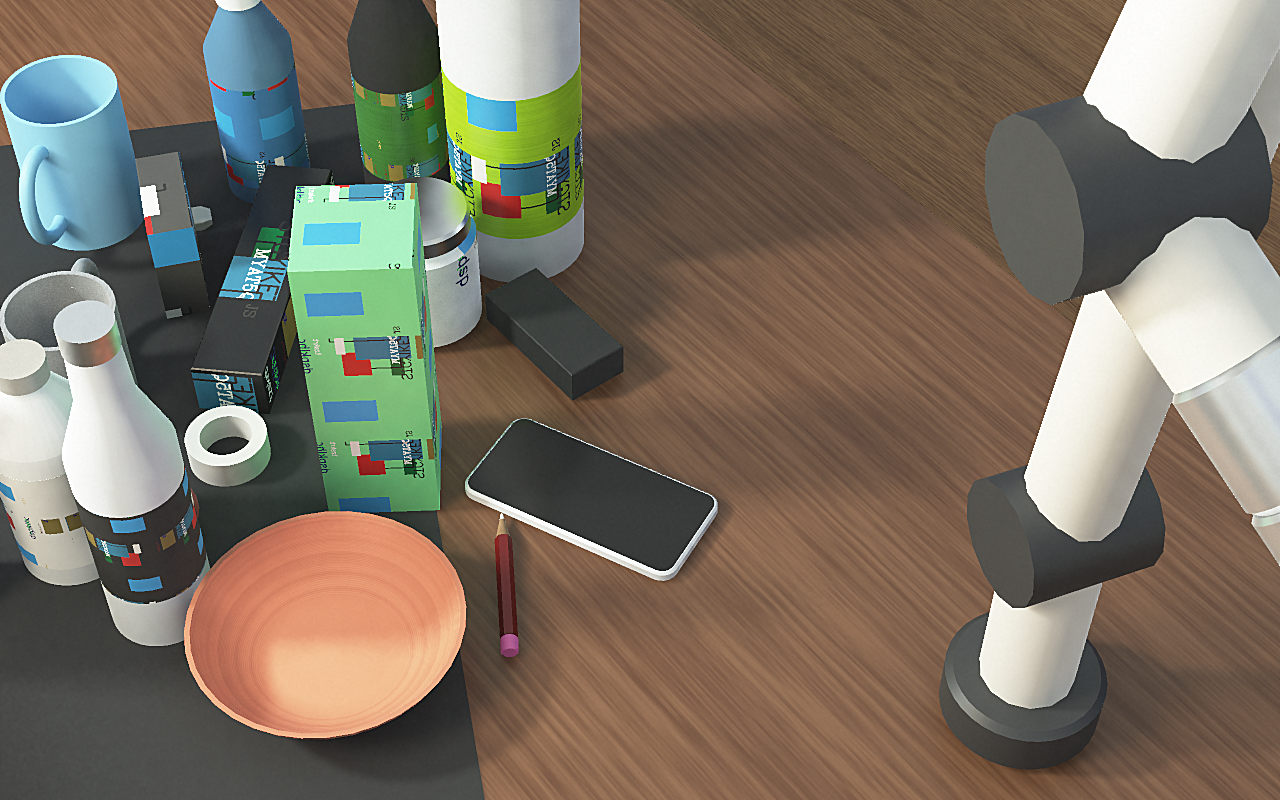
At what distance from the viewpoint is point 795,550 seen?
117.5cm

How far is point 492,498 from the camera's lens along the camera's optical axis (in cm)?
119.1

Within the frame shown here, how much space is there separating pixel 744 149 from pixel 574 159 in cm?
18.7

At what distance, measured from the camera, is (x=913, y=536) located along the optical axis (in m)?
1.183

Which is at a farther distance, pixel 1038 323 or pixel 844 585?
pixel 1038 323

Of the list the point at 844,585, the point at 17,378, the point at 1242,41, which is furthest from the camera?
the point at 844,585

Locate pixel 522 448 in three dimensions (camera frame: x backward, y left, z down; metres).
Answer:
(-1.218, 0.072, 0.030)

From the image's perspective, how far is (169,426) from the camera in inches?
41.10

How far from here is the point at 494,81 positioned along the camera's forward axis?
1.206 meters

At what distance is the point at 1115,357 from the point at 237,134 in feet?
2.308

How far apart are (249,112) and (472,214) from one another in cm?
16.8

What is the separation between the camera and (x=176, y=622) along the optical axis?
1.114 metres

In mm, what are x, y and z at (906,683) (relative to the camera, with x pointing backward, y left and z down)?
(-1111, -150, 159)

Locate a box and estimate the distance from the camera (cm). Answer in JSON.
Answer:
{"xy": [367, 345], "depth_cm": 108.6}

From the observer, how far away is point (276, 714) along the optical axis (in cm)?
108.2

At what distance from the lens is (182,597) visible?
3.620 ft

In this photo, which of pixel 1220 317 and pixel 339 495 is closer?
pixel 1220 317

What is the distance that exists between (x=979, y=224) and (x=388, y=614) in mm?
1561
